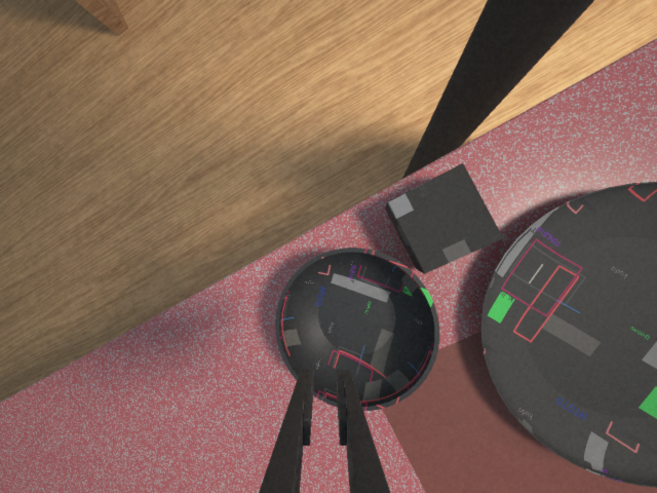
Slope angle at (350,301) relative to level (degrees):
0°
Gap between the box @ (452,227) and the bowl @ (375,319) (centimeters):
0.6 centimetres
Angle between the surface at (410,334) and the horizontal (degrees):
44°
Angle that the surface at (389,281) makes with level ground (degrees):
41°
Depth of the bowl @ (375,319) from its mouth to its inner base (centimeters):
4.0 centimetres
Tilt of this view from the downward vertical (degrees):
10°
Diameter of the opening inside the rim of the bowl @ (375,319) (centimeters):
13.6 centimetres
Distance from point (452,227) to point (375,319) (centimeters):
11.6 centimetres
